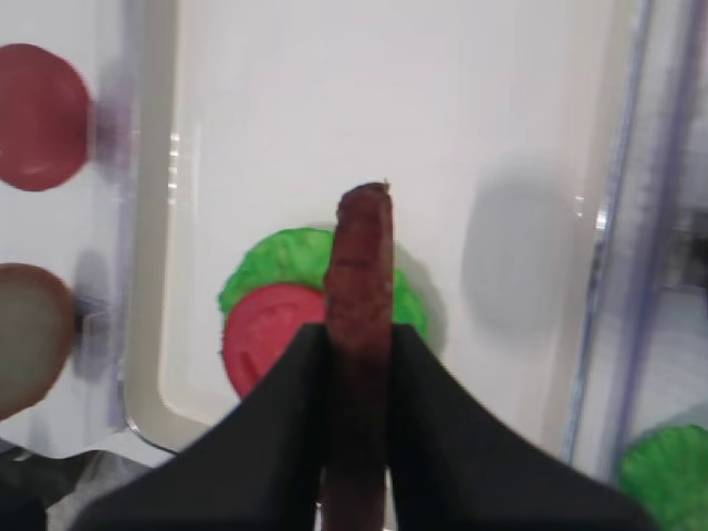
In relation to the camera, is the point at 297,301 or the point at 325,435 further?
the point at 297,301

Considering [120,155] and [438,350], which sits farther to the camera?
[120,155]

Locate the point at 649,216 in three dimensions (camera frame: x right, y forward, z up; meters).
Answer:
(0.138, 0.257, 0.015)

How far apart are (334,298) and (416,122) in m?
0.193

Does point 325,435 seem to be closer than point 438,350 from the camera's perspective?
Yes

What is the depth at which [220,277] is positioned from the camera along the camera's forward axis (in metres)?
0.336

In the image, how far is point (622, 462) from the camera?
263mm

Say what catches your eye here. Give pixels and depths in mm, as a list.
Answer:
- patty [361, 267]: 109 mm

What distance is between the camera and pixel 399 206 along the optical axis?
29.1 cm

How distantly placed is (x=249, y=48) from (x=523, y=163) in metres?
0.164

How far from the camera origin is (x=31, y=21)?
0.353 metres

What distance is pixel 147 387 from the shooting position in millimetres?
359

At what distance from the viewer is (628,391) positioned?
0.269 m

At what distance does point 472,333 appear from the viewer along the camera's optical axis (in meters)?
0.287

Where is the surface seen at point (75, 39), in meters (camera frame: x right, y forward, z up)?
(-0.177, 0.343, 0.132)

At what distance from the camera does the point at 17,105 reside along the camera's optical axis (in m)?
0.294

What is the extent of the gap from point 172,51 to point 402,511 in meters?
0.299

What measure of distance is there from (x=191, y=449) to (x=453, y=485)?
34mm
